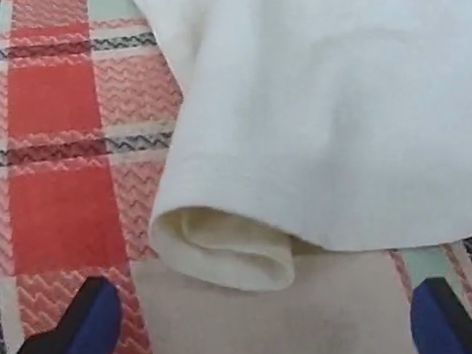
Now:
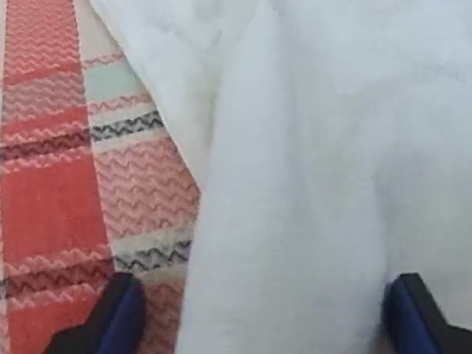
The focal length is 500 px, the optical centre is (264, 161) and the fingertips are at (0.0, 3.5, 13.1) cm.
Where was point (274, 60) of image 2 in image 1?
[256, 3]
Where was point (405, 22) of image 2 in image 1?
out of view
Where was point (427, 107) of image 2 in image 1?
[380, 64]
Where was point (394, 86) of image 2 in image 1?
[353, 43]
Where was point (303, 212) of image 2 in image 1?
[268, 130]
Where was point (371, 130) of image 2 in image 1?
[330, 74]
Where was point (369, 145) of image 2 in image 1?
[328, 85]
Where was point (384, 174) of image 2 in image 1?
[338, 109]
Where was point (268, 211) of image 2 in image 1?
[238, 124]
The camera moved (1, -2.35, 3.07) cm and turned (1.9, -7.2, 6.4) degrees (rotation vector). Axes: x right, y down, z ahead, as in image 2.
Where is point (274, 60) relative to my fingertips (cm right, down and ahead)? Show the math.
Match in image 1: (256, 3)
Lens distortion: too large to triangulate
Depth ~ 15.8 cm
Right of the camera = (x - centre x) * depth / focal length = (274 - 264) * 15.8 / 500 = 0.3 cm
Down from the camera = (y - centre y) * depth / focal length = (60 - 161) * 15.8 / 500 = -3.2 cm
Offset = (right, down, depth) - fingertips = (0.3, -3.2, 15.8) - (0.0, 3.5, 13.1) = (0.3, -6.7, 2.7) cm
Between the fingers? no
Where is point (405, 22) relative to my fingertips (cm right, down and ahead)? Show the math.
Match in image 1: out of view, so can't triangulate
Depth ~ 18.9 cm
Right of the camera ~ 5.6 cm
Down from the camera ~ -5.6 cm
Offset = (right, down, depth) - fingertips = (5.6, -5.6, 18.9) - (0.0, 3.5, 13.1) = (5.6, -9.1, 5.8) cm
Between the fingers? no
